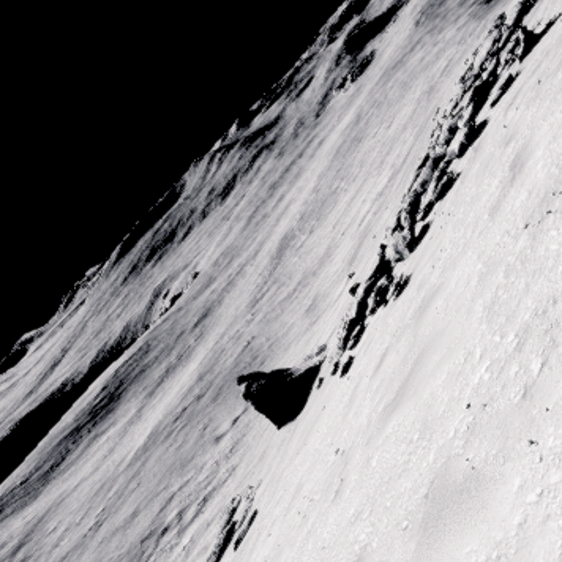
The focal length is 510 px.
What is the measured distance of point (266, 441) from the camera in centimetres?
1800

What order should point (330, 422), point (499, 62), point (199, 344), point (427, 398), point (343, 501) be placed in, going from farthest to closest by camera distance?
point (199, 344), point (499, 62), point (330, 422), point (343, 501), point (427, 398)

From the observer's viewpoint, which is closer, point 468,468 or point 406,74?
point 468,468

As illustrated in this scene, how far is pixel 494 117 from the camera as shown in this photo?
1059 centimetres

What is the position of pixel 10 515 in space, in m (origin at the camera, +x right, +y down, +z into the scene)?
(-26.48, 23.58, 51.91)

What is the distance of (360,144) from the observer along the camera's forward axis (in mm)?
47803

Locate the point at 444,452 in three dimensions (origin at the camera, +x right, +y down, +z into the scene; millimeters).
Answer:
(1184, 1238, 3382)

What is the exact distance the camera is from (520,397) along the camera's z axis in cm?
280

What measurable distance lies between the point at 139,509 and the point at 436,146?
21608mm

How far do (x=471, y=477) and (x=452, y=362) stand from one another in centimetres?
173

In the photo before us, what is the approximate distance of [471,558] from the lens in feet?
7.50

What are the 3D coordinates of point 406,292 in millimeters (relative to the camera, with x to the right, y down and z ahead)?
(2257, 229, 8825)

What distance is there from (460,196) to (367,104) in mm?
59827

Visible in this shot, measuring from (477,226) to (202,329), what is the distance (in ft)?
172

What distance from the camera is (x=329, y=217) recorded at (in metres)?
40.4

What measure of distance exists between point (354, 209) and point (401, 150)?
15.6ft

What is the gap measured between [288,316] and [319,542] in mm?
24439

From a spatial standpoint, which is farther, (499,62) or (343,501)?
(499,62)

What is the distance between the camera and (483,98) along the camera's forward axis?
47.3ft

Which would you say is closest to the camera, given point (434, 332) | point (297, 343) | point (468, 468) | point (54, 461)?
point (468, 468)

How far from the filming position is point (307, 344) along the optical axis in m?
23.0

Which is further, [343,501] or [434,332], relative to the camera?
[434,332]

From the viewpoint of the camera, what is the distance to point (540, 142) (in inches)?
234
